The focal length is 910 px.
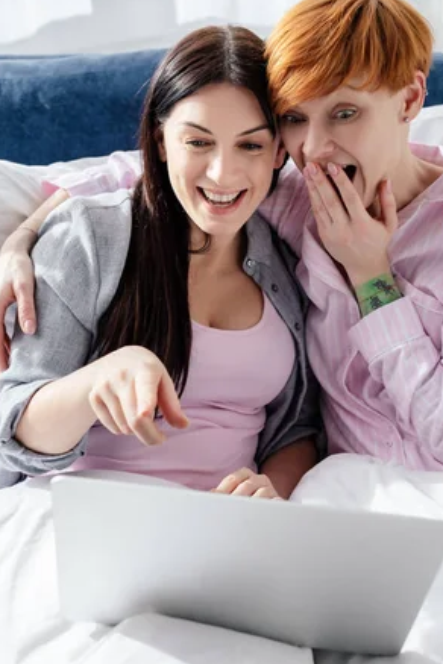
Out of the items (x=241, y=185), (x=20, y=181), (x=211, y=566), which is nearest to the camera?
(x=211, y=566)

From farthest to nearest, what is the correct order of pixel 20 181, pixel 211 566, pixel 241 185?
1. pixel 20 181
2. pixel 241 185
3. pixel 211 566

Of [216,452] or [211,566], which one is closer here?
[211,566]

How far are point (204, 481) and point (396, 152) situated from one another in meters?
0.49

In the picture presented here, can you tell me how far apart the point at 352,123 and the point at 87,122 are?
56 cm

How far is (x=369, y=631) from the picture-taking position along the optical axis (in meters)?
0.85

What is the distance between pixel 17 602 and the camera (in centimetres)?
94

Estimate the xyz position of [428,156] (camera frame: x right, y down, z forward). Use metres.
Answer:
(0.30, -0.25, 1.30)

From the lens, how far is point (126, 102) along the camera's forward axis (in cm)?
147

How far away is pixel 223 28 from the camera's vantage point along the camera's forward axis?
3.58 ft

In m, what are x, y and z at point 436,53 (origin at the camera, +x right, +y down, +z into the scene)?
(0.38, -0.49, 1.60)

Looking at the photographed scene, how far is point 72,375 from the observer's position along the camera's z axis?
0.98 m

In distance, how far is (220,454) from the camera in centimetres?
119

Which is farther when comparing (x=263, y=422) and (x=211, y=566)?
(x=263, y=422)

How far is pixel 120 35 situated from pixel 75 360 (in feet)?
3.86

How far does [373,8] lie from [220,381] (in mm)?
491

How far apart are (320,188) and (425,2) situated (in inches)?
47.5

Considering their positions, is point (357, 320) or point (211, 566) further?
point (357, 320)

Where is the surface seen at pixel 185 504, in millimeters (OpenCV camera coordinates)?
(-28, 135, 720)

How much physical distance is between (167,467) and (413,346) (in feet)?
1.13

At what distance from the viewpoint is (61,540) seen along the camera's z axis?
0.80m

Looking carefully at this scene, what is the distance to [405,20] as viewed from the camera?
1054 mm

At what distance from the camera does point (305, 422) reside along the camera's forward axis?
130 centimetres
